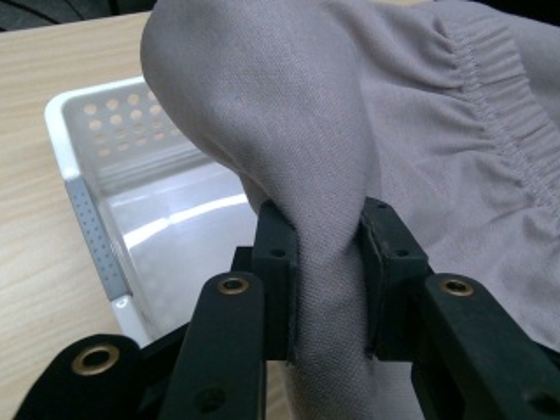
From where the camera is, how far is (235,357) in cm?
5.5

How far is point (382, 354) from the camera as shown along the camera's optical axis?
0.265ft

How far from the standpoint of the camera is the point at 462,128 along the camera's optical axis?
0.162 metres

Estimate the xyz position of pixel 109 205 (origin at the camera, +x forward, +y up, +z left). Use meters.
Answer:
(0.309, 0.004, 0.137)

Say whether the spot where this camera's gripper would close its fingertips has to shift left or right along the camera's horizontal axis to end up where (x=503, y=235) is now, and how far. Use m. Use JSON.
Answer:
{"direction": "right", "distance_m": 0.079}

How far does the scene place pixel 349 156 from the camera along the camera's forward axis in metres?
0.096

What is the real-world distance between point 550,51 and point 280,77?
14.6 centimetres

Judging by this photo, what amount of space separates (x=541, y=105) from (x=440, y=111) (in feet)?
0.174

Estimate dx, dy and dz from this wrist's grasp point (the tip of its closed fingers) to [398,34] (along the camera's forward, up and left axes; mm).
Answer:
(47, 83, -37)

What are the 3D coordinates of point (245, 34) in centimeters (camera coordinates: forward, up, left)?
(9.6, 4.4, 0.9)

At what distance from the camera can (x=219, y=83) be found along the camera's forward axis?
9.7cm

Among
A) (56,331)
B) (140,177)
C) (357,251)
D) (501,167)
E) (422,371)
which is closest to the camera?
(422,371)

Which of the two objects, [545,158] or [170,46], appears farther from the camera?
[545,158]

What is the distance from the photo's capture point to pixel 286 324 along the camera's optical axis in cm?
8.1

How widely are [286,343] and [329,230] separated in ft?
0.093

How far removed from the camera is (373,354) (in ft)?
0.278

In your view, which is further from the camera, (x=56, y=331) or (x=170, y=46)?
(x=56, y=331)

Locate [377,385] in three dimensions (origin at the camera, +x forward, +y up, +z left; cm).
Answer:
(8.8, -4.1, -2.3)

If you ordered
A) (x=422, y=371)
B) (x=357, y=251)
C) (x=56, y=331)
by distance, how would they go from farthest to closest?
1. (x=56, y=331)
2. (x=357, y=251)
3. (x=422, y=371)

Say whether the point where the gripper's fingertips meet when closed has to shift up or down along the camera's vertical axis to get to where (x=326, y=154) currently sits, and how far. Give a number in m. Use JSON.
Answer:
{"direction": "up", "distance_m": 0.021}

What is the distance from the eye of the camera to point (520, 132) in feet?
0.539

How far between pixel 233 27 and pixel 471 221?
0.394ft

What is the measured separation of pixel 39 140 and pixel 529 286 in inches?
14.21

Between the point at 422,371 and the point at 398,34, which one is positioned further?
the point at 398,34

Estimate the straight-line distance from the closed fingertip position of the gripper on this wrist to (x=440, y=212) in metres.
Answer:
0.062

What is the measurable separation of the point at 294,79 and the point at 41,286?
264 millimetres

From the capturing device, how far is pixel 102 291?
280 millimetres
